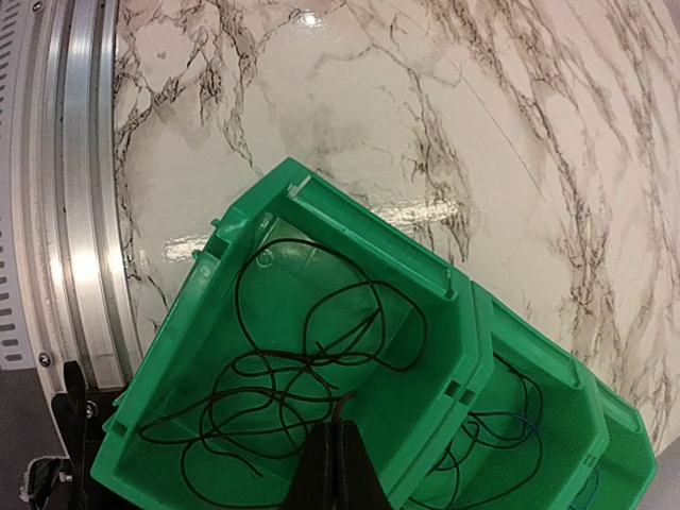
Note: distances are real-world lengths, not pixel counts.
What distance separates the point at (89,452) from the point at (186,315)? -> 17.5 centimetres.
Please report how much more distance separates the camera from the point at (89,452) than from the point at (105,472). -> 6.7 centimetres.
Depth estimate for the point at (132,392), please. -> 12.4 centimetres.
Camera distance of the point at (437,342)? -> 16.8 centimetres.
How far from the camera would you say the point at (186,315) is? -> 12.8 centimetres.
how far away is the point at (132,193) from the camera in this shot -> 19.8 centimetres.
Kindly provide the distance between the point at (132,193) and the point at (299,121). -> 11.2 centimetres.
What is the depth value of the point at (299,121)? -> 21.5 centimetres.
